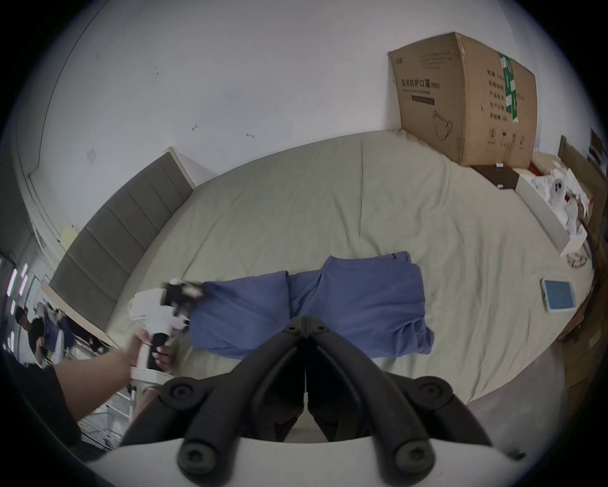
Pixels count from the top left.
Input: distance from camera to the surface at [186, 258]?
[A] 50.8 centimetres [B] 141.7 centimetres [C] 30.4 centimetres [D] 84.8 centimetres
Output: [A] 50.8 centimetres
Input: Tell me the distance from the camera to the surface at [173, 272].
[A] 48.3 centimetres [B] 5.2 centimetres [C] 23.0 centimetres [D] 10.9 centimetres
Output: [A] 48.3 centimetres
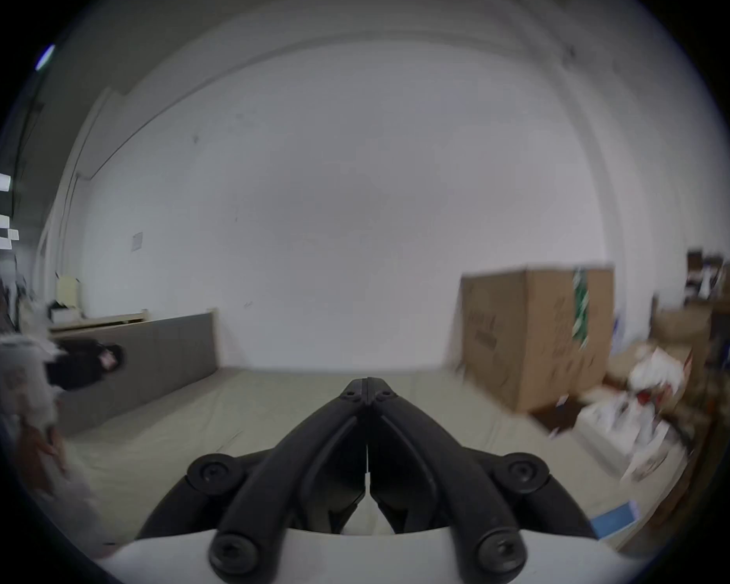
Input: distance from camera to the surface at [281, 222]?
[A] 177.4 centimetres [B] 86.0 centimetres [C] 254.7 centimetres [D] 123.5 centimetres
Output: [D] 123.5 centimetres
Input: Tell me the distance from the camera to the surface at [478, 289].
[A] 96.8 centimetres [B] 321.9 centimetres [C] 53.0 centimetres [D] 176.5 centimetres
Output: [A] 96.8 centimetres
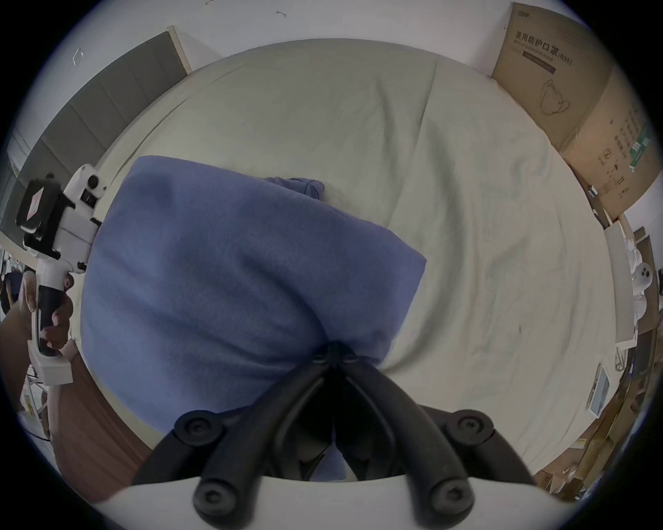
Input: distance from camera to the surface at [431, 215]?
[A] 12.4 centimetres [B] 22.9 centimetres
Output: [A] 12.4 centimetres
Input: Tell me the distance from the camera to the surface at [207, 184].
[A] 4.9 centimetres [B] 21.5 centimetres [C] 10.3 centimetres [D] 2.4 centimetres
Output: [C] 10.3 centimetres
